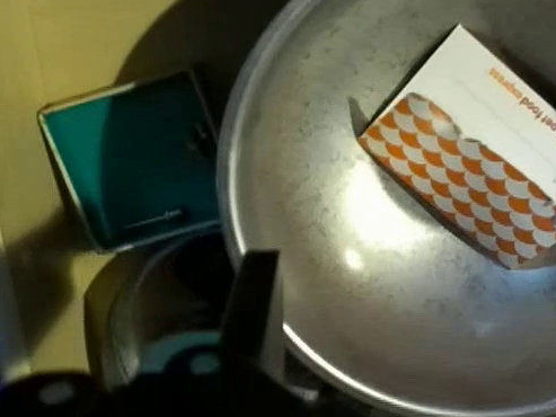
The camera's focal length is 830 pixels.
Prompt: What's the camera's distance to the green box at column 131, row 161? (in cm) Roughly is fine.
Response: Approximately 38 cm.

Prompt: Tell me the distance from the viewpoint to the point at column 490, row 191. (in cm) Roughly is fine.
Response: Approximately 34 cm.

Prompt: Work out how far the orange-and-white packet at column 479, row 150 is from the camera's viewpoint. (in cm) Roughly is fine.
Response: It's 33 cm away.

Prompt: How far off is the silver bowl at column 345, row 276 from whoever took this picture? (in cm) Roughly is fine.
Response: That's 36 cm.

